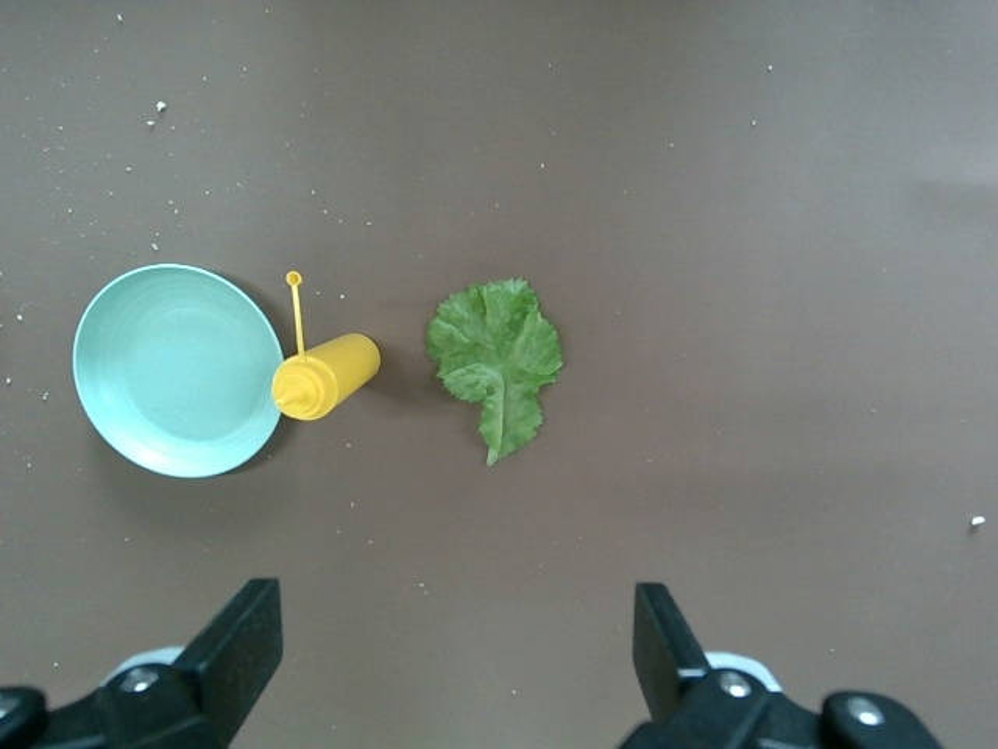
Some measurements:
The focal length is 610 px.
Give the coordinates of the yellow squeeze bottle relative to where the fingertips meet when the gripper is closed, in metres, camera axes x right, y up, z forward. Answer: (-0.118, 0.059, 0.254)
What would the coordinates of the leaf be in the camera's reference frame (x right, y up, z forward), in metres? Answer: (-0.009, 0.027, 0.548)
